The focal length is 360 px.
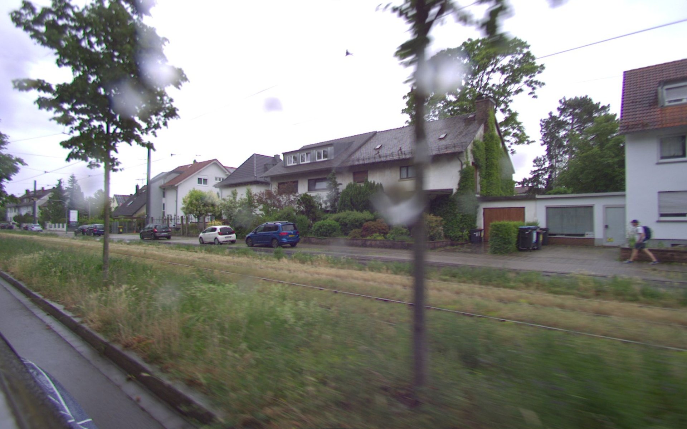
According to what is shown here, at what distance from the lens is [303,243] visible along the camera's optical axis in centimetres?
2737

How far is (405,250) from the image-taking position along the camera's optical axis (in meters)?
21.6

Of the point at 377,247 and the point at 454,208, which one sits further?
the point at 454,208

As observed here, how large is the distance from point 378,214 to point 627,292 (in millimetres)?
18977

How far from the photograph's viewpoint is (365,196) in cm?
2651

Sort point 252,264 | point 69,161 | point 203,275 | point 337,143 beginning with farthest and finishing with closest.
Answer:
point 337,143 > point 252,264 > point 203,275 > point 69,161

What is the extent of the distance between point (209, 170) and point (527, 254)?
48.5 metres

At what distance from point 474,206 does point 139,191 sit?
64794 mm

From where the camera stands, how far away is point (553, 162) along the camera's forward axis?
5589cm

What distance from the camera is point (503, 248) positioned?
58.2 ft

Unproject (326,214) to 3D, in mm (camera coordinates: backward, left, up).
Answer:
(-35878, 1175, -106)

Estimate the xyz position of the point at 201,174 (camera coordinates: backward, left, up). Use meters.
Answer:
(-54.53, 20.78, 5.72)

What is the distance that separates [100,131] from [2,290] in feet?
14.2

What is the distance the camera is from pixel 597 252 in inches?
706

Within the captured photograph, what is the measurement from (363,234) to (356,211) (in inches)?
125

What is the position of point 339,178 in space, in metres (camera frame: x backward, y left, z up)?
(-31.72, -0.12, 3.05)

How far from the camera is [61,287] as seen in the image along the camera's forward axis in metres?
7.32

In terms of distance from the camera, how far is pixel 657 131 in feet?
59.0

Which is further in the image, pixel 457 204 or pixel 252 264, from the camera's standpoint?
pixel 457 204

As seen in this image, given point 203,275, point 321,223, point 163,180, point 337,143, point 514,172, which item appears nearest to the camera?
point 203,275

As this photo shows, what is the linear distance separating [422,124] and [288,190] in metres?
30.0

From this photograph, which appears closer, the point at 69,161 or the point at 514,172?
the point at 69,161

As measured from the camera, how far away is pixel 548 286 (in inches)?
348
